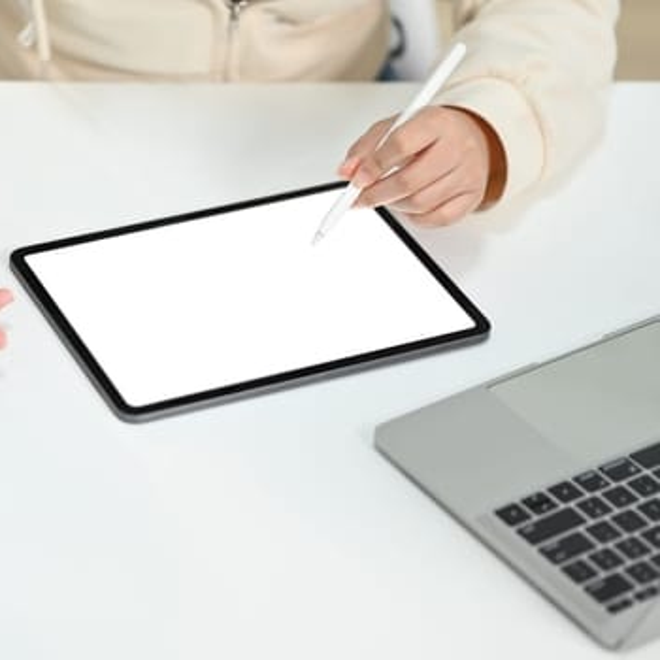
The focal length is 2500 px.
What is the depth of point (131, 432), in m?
1.298
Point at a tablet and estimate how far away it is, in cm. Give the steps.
Location: (242, 300)
Opposite edges: (42, 308), (461, 293)
Size in the image = sqrt((461 - 42)^2 + (308 - 293)^2) = 419 px
Physical size ≈ 23.4 cm
Distance = focal length * physical size / size in the image = 2500 * 23.4 / 419 = 139.6 cm
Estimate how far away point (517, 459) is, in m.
1.286
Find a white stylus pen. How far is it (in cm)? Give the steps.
Location: (395, 125)
Opposite edges: (313, 244), (462, 44)
Size in the image = sqrt((462 - 313)^2 + (244 - 44)^2) = 249 px
Physical size ≈ 14.0 cm
Distance = focal length * physical size / size in the image = 2500 * 14.0 / 249 = 140.6 cm
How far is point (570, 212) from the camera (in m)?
1.513
